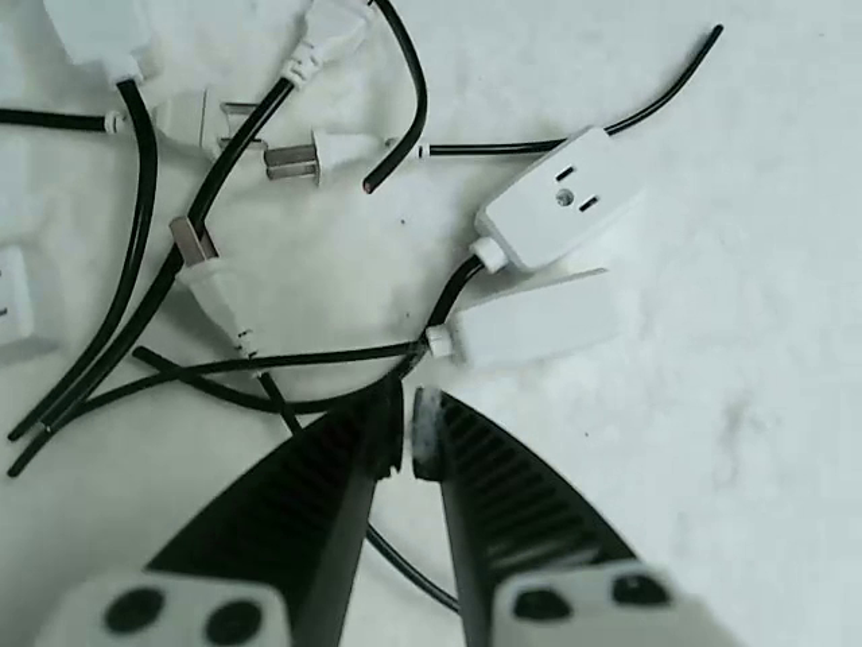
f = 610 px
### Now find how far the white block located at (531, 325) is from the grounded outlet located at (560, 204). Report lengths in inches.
1.6 in

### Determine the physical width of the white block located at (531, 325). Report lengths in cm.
2.3 cm

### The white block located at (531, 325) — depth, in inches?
7.4 in

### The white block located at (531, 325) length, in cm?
6.0 cm

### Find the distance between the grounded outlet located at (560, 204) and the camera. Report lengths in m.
0.196 m

